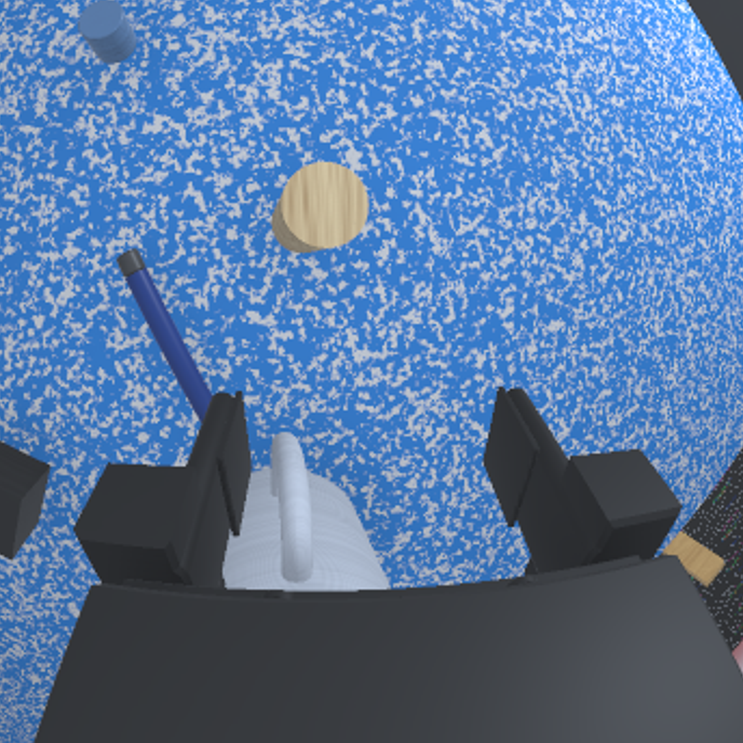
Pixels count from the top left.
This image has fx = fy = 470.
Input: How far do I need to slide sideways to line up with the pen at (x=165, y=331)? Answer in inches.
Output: left 3 inches
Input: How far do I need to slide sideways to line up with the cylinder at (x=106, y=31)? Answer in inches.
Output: left 4 inches
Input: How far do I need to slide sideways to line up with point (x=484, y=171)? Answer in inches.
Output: right 3 inches
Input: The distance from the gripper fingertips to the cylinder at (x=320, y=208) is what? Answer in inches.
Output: 3 inches
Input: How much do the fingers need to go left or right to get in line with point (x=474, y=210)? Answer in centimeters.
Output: right 6 centimeters
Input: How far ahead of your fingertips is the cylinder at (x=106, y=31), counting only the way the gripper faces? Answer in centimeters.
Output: 10 centimeters
